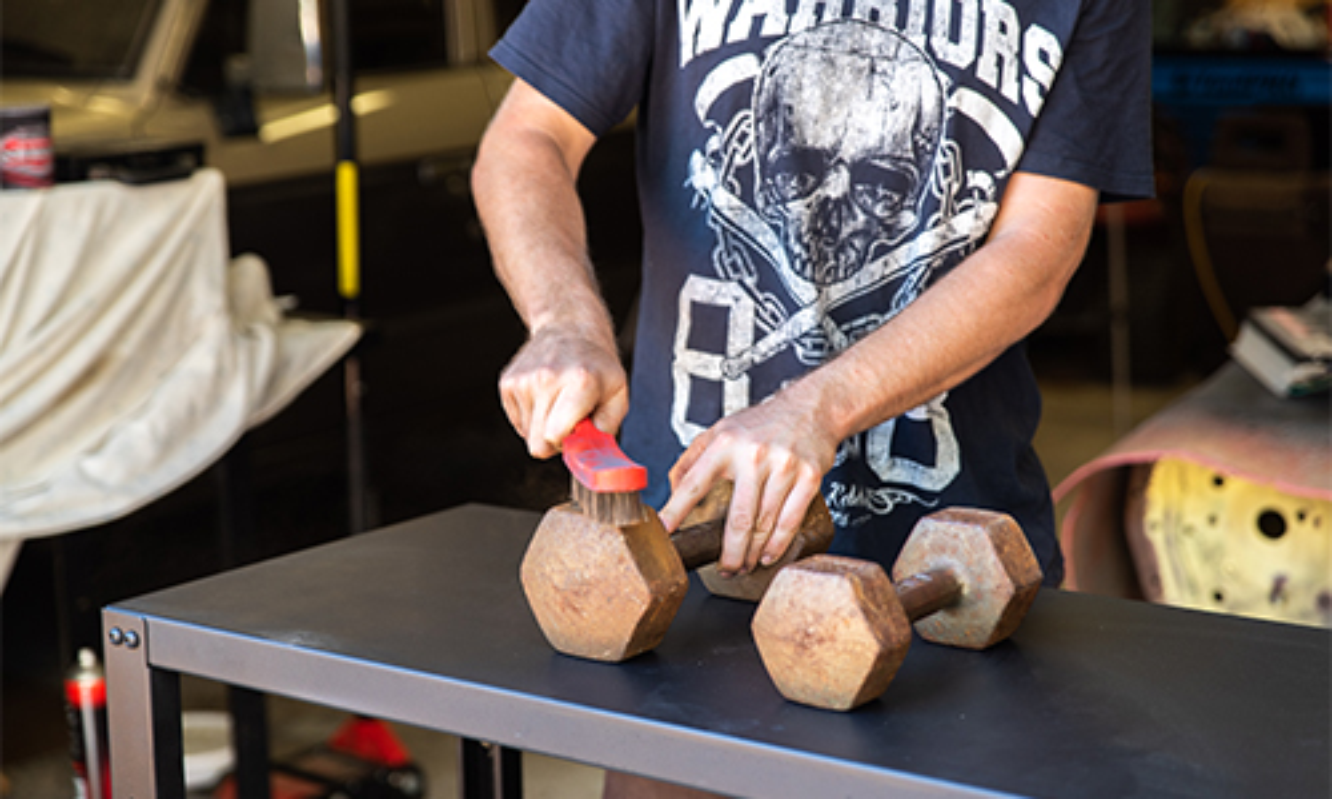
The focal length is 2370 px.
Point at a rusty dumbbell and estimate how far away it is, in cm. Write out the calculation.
Pixel: (635, 573)
Edge pixels: (528, 597), (832, 531)
Size in pixels = √((832 − 528)² + (597 − 531)²) = 311 px
Actual size ≈ 24.0 cm
Depth = focal length × actual size ÷ size in pixels = 2370 × 24.0 ÷ 311 = 182.9 cm
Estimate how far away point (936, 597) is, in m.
1.87
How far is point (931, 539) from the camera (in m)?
1.92
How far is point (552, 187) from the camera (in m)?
2.24
